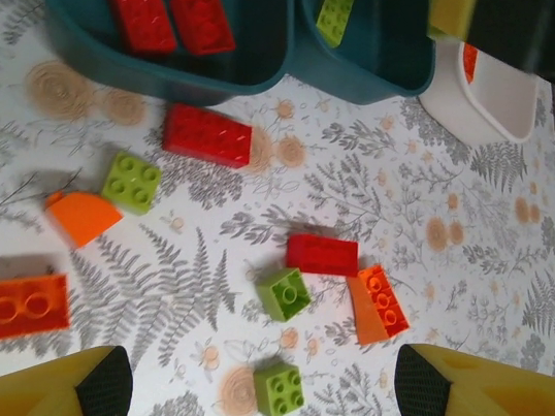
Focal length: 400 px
Prompt: To grab the orange block at (17, 308) from the side while staying clear of the red lego at (200, 133), approach from its right or left side, camera's view?
Response: Left

Prompt: Suppose this photo were printed on window glass so it reads correctly from indoors. Seen from indoors, is the green square brick at (133, 179) to the left or right of the orange block at (17, 308)?
Response: Right

Prompt: After turning this image 90 degrees to the left, is the green square brick at (133, 179) in the bottom or top half?
Response: Bottom

Prompt: Reading the picture downward from its upper edge, which comes last, the green square brick at (133, 179) or the orange block at (17, 308)?
Response: The orange block

